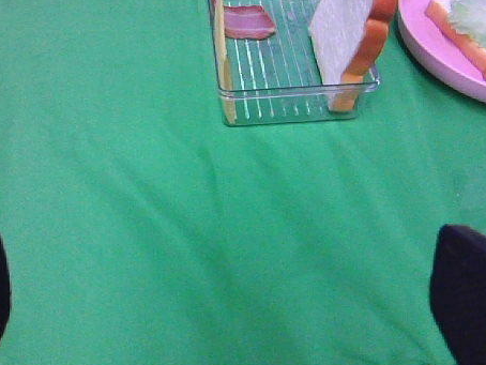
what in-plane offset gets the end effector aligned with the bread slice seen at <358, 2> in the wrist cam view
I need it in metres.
Right 0.112 m, then up 0.016 m.
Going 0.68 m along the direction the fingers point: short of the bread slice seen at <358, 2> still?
No.
